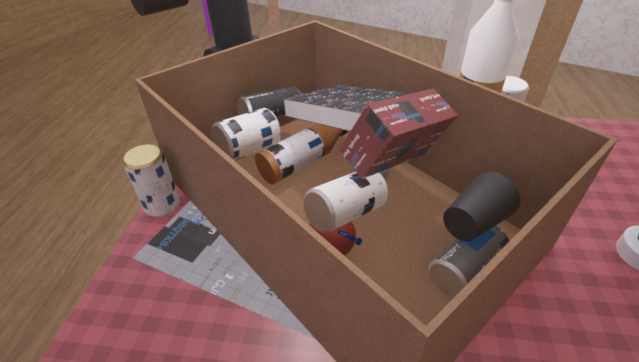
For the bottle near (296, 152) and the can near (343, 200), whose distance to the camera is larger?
the bottle

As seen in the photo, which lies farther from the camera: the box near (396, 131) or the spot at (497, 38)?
the spot at (497, 38)

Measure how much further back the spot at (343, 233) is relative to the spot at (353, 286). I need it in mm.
212 millimetres

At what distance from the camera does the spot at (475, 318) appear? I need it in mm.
443 millimetres

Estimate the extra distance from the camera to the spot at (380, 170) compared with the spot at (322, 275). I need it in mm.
175 millimetres

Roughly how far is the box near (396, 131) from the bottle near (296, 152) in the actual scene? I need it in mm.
284 millimetres

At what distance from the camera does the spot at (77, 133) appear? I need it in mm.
2332 millimetres

